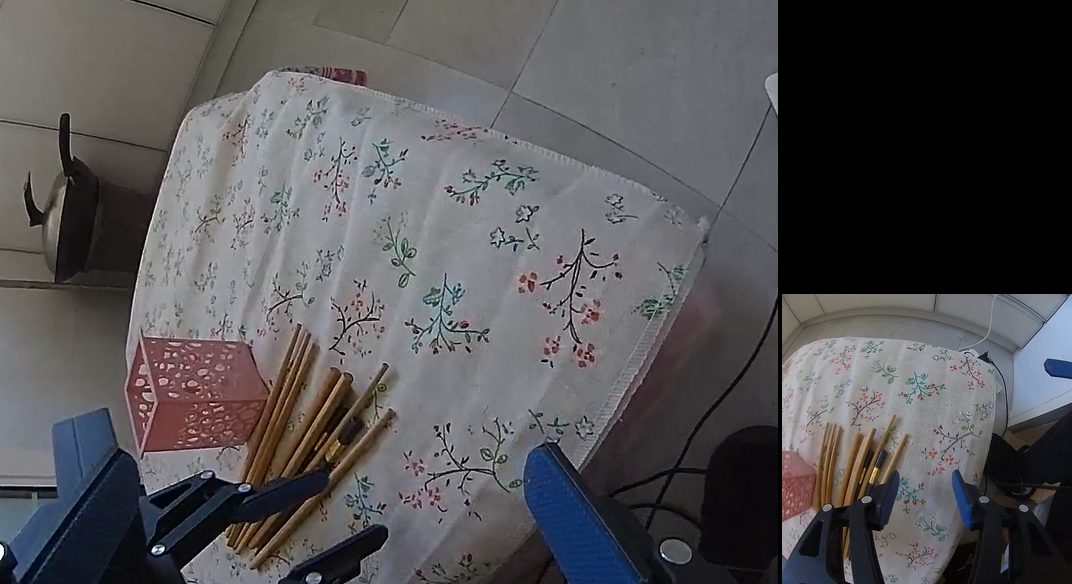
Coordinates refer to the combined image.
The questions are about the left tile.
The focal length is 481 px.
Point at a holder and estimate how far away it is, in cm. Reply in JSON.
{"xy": [193, 395], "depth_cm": 34.9}
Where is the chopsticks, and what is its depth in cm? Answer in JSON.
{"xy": [317, 436], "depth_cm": 32.6}
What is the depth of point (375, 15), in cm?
73.2
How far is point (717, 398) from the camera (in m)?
0.317
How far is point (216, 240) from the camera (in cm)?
50.2
